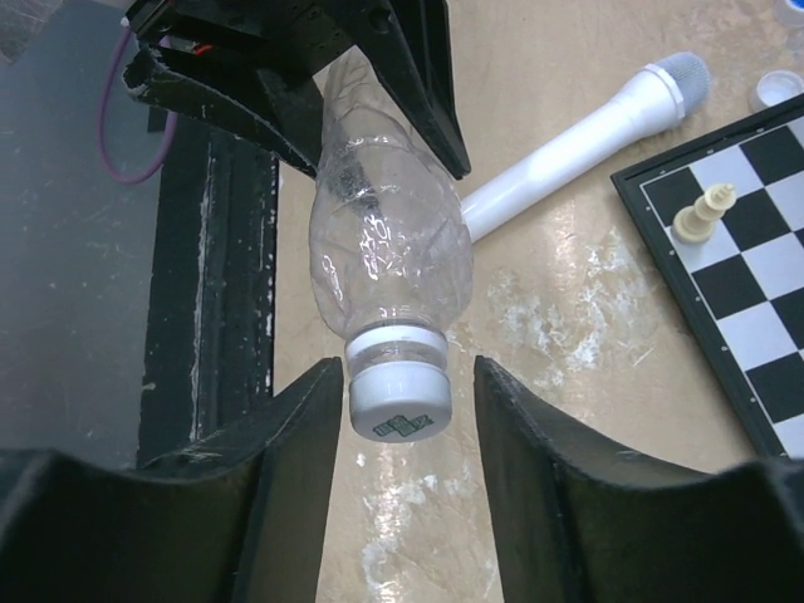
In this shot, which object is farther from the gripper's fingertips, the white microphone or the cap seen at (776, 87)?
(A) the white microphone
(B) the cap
(B) the cap
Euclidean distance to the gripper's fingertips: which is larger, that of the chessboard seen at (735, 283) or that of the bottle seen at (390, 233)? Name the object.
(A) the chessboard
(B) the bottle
(A) the chessboard
